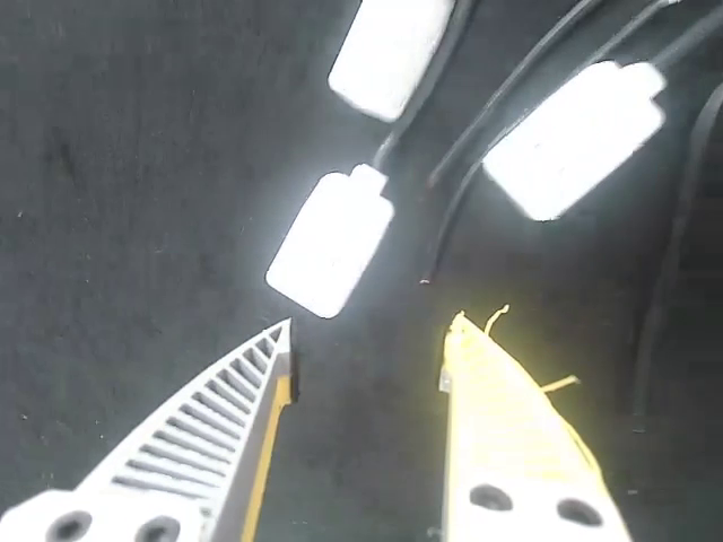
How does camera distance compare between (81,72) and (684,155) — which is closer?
(684,155)

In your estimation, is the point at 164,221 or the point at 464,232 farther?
the point at 164,221

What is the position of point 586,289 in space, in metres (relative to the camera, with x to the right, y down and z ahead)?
(0.085, 0.009, 0.183)

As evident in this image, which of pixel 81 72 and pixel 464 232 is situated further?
pixel 81 72

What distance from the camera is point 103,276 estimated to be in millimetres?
239

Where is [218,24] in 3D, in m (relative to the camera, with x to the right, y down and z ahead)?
(-0.054, -0.100, 0.215)

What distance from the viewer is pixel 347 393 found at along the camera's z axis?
0.21 metres

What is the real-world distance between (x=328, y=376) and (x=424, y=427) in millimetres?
43

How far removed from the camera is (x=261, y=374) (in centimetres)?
10.7

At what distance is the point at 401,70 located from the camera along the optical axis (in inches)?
7.53

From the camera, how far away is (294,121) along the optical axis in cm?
21.0

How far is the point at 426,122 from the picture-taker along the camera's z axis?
19.3cm

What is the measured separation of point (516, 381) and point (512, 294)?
9.2 centimetres

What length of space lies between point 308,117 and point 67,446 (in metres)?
0.20

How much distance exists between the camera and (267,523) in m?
0.23

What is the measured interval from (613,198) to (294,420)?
0.15 m

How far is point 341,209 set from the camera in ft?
0.64

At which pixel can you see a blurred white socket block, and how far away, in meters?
(333,243), 0.196 meters
